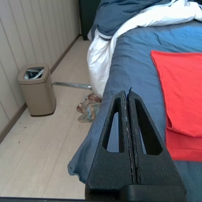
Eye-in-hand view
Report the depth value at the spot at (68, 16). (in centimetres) 208.3 centimetres
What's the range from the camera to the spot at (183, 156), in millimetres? 364 millimetres
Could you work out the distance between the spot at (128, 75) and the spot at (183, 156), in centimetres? 29.2 centimetres
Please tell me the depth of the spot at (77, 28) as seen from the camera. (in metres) 2.391 metres
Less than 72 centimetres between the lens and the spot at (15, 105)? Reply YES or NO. NO
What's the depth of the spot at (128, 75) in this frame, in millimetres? 566 millimetres
